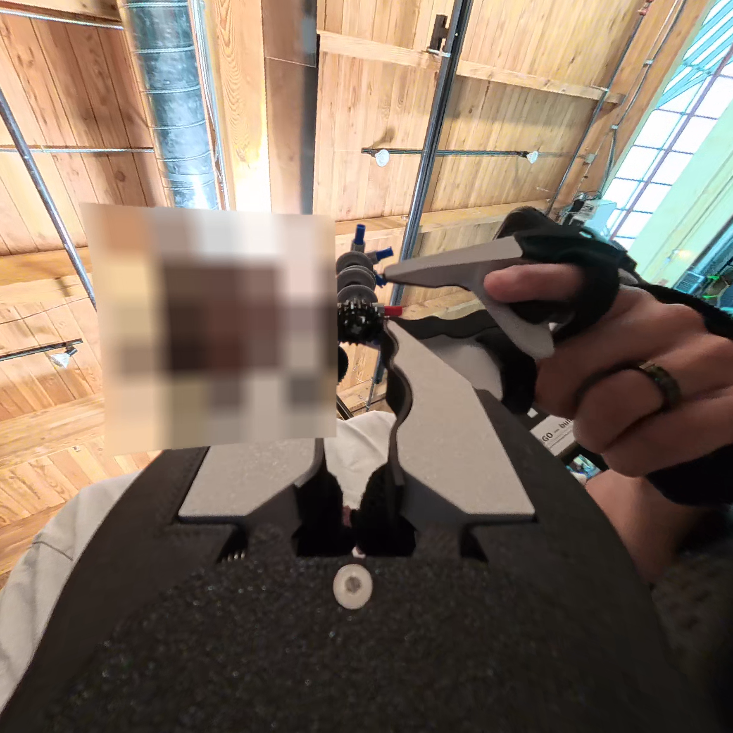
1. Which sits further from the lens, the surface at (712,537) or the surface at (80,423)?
The surface at (80,423)
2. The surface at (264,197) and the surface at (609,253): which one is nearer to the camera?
The surface at (609,253)
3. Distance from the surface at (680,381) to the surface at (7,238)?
9.7 feet
